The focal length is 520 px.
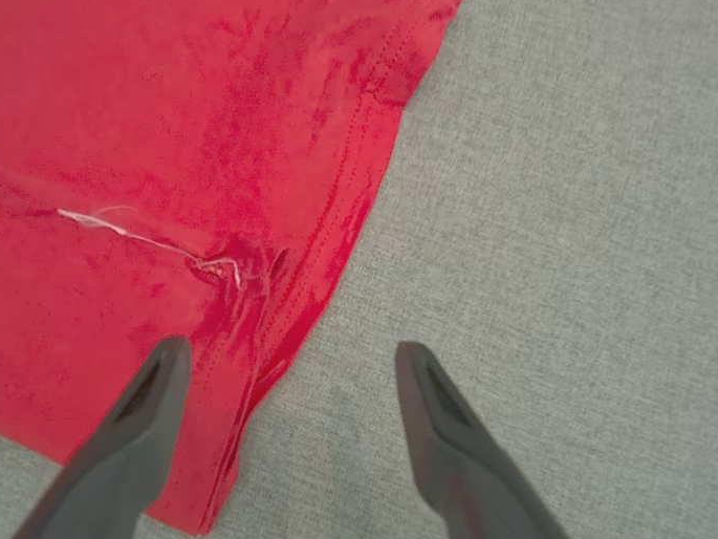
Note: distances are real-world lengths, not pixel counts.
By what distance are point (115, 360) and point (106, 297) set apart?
24mm

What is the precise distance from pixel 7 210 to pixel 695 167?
0.272m

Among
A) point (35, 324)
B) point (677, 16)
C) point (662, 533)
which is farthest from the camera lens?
point (677, 16)

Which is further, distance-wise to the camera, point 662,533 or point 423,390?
point 662,533

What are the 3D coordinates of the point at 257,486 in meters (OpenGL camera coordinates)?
(-0.036, -0.077, -0.175)

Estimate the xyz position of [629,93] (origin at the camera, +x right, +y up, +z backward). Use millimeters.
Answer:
(109, 71, -234)

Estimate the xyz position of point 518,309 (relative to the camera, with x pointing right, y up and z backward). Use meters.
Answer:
(0.057, -0.015, -0.201)

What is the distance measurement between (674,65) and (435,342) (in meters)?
0.161

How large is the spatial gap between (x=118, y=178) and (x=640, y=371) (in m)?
0.208

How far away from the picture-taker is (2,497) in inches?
6.40

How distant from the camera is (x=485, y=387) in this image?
0.193 m

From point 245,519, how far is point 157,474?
0.109 metres

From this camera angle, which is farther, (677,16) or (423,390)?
(677,16)

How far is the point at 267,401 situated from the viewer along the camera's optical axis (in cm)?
18.0

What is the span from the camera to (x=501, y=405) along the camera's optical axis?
19.2 cm

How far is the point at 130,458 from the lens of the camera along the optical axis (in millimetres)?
70

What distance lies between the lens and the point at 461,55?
0.743ft

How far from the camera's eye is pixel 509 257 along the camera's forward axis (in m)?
0.206

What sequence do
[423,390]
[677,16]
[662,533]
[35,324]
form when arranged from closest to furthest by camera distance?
1. [423,390]
2. [35,324]
3. [662,533]
4. [677,16]

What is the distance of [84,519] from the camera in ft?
0.196

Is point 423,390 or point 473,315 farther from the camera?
point 473,315

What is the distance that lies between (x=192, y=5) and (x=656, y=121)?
0.196 meters

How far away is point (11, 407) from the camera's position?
165 millimetres
